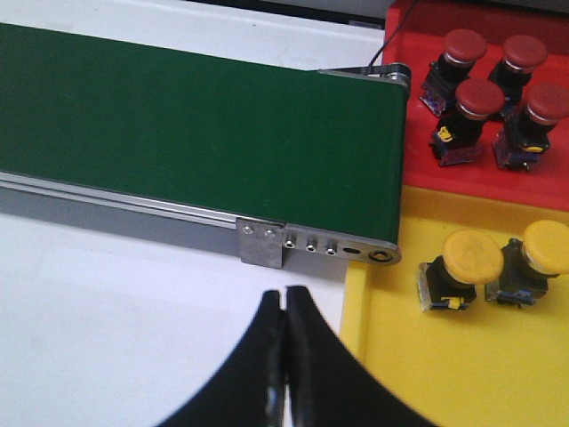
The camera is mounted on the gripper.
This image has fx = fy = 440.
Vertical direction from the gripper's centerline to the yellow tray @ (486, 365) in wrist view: down
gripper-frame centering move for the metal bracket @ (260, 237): left 0.02 metres; down 0.06 metres
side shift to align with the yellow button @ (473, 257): right 0.12 metres
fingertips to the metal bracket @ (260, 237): 0.20 metres
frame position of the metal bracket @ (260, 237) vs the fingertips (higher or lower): higher
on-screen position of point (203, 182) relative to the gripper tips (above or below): above
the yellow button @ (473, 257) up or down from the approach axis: down
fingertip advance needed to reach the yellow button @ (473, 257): 0.15 metres
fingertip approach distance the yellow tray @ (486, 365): 0.16 metres
